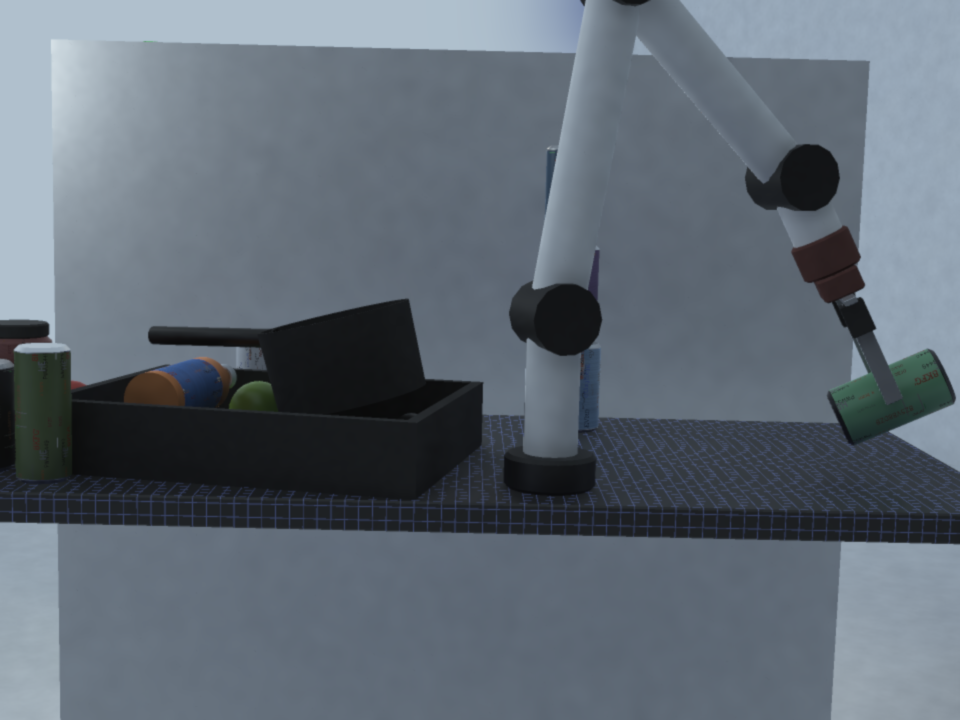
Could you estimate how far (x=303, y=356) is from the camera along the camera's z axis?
1.397 metres

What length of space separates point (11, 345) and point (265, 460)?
326mm

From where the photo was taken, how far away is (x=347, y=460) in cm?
129.2

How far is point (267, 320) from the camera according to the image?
6.373 ft

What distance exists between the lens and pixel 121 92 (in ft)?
6.239

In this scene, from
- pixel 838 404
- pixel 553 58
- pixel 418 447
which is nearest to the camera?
pixel 418 447

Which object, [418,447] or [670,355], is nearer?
[418,447]

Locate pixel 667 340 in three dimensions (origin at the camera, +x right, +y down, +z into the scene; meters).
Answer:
(0.273, -0.028, 1.950)

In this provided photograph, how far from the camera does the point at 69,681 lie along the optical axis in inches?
79.00

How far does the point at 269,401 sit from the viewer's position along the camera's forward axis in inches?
60.16

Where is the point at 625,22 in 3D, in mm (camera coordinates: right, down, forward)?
(140, -325, 1292)

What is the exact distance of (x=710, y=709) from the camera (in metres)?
2.018

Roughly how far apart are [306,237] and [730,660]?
2.916 feet

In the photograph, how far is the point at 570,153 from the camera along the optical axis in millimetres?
1303

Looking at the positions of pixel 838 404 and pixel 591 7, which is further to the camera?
pixel 838 404

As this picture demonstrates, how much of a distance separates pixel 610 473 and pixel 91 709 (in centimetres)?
101.2

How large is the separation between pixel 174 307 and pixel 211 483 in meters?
0.669
